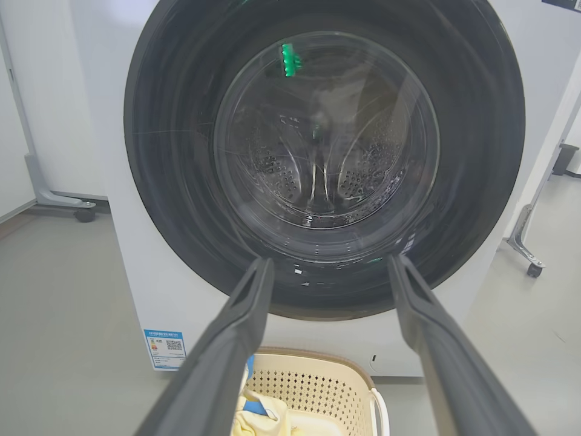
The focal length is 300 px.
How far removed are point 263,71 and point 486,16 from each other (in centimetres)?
24.6

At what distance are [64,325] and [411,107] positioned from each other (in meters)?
0.857

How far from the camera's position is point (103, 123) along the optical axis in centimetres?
39.0

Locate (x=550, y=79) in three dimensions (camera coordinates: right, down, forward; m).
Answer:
(0.323, -0.176, 0.334)

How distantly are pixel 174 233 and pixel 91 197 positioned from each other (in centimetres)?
95.9

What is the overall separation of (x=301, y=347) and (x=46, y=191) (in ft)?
3.755

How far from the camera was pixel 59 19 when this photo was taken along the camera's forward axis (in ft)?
3.007

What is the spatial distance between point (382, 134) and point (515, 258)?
1121mm

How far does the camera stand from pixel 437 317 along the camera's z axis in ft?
0.240

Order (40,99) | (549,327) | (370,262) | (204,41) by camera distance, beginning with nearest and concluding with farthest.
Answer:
(204,41)
(370,262)
(549,327)
(40,99)

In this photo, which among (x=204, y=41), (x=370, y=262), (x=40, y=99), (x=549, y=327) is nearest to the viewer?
(x=204, y=41)

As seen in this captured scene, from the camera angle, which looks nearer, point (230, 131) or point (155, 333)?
point (230, 131)

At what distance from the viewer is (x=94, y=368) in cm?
61.8

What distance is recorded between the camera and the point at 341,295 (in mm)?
442

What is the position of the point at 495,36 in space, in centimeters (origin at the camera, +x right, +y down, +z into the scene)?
(20.5, -18.4, 27.9)

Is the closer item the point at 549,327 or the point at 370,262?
the point at 370,262

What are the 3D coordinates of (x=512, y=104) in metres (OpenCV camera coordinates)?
(0.246, -0.127, 0.305)

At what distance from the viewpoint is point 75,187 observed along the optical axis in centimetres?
116.2

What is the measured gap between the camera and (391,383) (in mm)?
601

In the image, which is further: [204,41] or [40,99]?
[40,99]

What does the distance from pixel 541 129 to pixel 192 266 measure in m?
0.515

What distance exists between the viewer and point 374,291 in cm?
43.4

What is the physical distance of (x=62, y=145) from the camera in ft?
3.584
